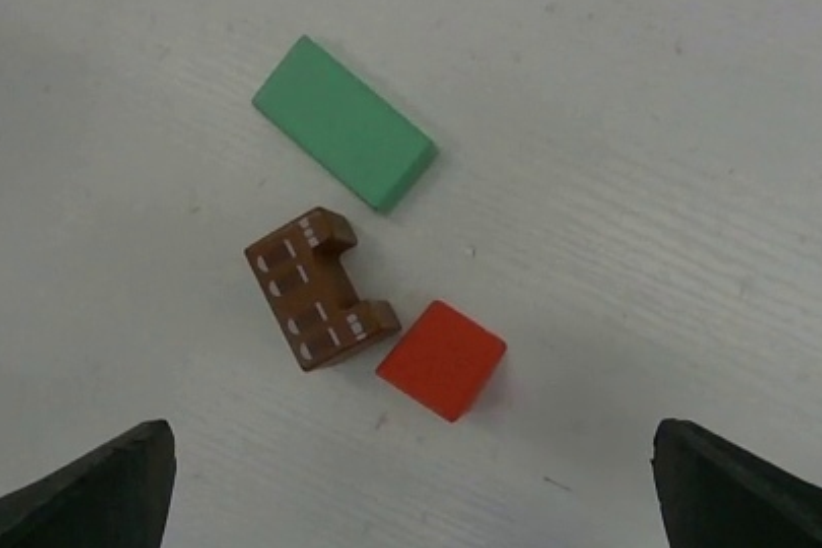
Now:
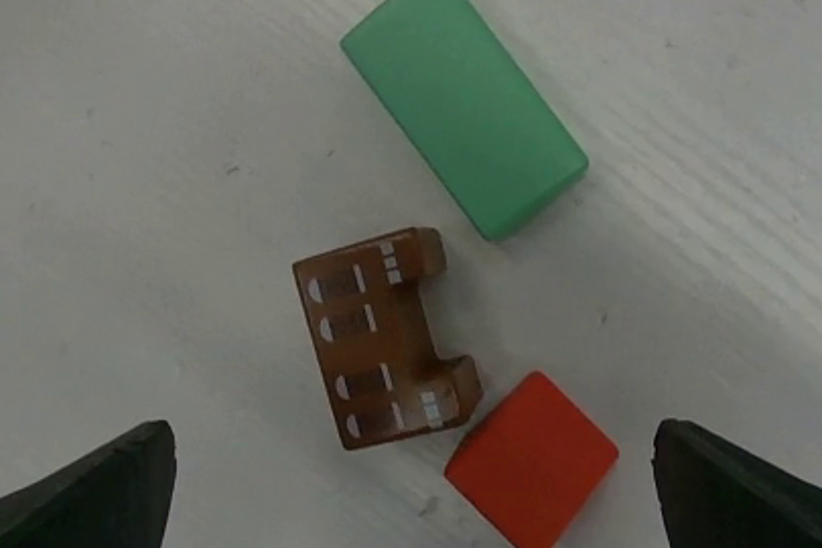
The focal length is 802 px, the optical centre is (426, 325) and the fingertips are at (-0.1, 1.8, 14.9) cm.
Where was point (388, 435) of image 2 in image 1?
[331, 353]
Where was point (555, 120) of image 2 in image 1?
[408, 124]
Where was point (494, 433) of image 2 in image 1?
[410, 343]
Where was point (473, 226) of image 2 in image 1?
[367, 205]
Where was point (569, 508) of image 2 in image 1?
[474, 385]
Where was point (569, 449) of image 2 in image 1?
[467, 346]
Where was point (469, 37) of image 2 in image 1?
[336, 79]
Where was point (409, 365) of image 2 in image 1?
[335, 300]
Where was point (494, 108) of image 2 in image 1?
[362, 122]
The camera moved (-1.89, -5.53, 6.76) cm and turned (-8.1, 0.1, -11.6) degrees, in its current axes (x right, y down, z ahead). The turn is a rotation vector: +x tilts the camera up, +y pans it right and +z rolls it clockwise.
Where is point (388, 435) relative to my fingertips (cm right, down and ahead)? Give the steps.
Same point in image 1: (331, 353)
Lens distortion: small
Without the rotation = (331, 353) rotated by (8.1, -0.1, 11.6) degrees = (337, 220)
Parallax in y = 220 − 435 = -215 px
Pixels from centre = 220 − 325 = -105 px
Depth = (focal length × move down − pixels from centre × move ahead) ÷ parallax = (802 × (-5.53) − (-105) × 6.76) ÷ (-215) = (-4435.06 − (-709.8)) ÷ (-215) = -3725.26 ÷ (-215) = 17.3 cm
Right of the camera = (x − centre x) × depth ÷ focal length = (388 − 426) × 17.3 ÷ 802 = -0.8 cm
Down from the camera = (y − centre y) × depth ÷ focal length = (435 − 325) × 17.3 ÷ 802 = 2.4 cm
Offset = (right, down, depth) − fingertips = (-0.8, 2.4, 17.3) − (-0.1, 1.8, 14.9) = (-0.7, 0.6, 2.4) cm
Would closing now pinch that exact spot? no
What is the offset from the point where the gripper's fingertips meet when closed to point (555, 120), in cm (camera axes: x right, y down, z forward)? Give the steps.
Same point in image 1: (408, 124)
Lens distortion: small
Without the rotation = (408, 124) rotated by (8.1, -0.1, 11.6) degrees = (460, -1)
Parallax in y = -1 − 120 = -121 px
Pixels from centre = -1 − 325 = -326 px
Depth = (focal length × move down − pixels from centre × move ahead) ÷ parallax = (802 × (-5.53) − (-326) × 6.76) ÷ (-121) = (-4435.06 − (-2203.76)) ÷ (-121) = -2231.3 ÷ (-121) = 18.4 cm
Right of the camera = (x − centre x) × depth ÷ focal length = (555 − 426) × 18.4 ÷ 802 = 3.0 cm
Down from the camera = (y − centre y) × depth ÷ focal length = (120 − 325) × 18.4 ÷ 802 = -4.7 cm
Offset = (right, down, depth) − fingertips = (3.0, -4.7, 18.4) − (-0.1, 1.8, 14.9) = (3.1, -6.5, 3.5) cm
Would closing now pinch that exact spot? no
